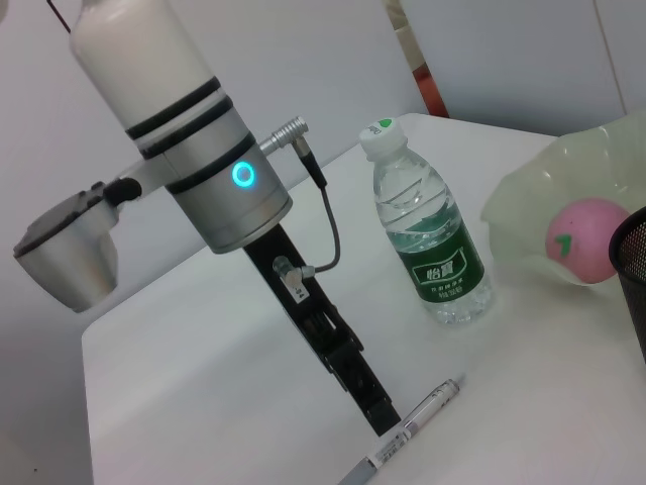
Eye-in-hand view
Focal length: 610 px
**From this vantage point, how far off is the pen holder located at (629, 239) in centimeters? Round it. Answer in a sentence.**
The depth is 36 cm.

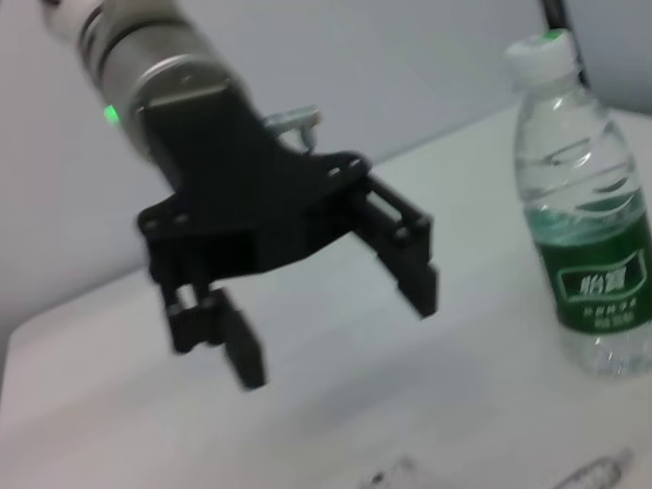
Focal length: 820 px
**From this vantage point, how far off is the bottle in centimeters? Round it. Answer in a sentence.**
The depth is 39 cm.

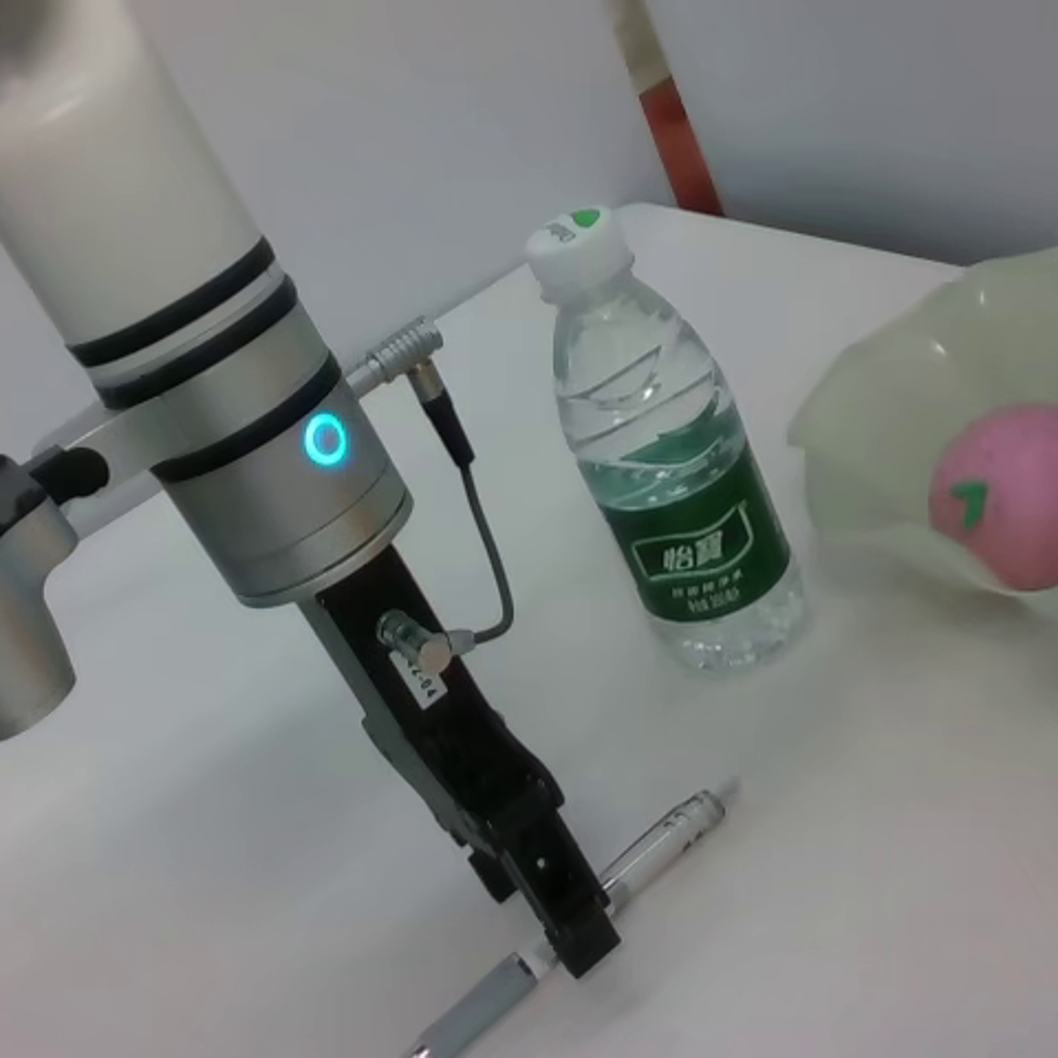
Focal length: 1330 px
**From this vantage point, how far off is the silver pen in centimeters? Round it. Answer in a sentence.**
The depth is 44 cm.

